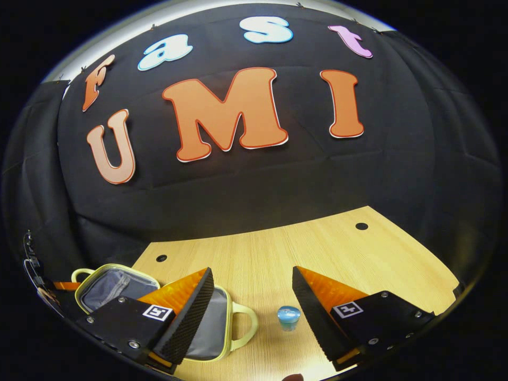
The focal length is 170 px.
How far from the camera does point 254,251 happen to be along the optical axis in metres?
0.59

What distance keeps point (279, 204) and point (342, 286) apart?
1.837ft

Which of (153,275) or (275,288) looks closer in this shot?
(275,288)

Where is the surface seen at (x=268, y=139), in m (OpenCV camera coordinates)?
(0.046, -0.186, 0.523)

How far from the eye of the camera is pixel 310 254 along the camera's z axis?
0.52 m

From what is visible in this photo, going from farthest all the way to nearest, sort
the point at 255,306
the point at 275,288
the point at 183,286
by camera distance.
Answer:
the point at 275,288 > the point at 255,306 > the point at 183,286

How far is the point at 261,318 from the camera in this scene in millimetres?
310

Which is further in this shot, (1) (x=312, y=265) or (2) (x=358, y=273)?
(1) (x=312, y=265)

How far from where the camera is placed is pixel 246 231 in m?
0.71

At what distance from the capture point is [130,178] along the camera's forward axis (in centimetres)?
52.3

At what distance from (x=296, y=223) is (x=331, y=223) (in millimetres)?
152

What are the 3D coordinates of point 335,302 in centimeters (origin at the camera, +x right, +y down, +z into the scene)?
(5.3, 7.9, 7.5)

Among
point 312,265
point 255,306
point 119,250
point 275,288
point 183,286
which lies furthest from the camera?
point 119,250

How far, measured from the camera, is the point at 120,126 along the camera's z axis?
0.42 meters

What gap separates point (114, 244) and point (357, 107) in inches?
51.35

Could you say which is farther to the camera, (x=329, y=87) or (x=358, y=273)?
(x=329, y=87)

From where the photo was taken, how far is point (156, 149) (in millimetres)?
495

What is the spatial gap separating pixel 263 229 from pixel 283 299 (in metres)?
0.38

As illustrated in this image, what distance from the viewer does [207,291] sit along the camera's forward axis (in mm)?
117

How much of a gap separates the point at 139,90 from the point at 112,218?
0.66m

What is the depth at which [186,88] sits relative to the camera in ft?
1.35

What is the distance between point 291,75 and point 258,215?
1.973 feet

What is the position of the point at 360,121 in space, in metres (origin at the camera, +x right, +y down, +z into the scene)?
(0.409, -0.302, 0.505)
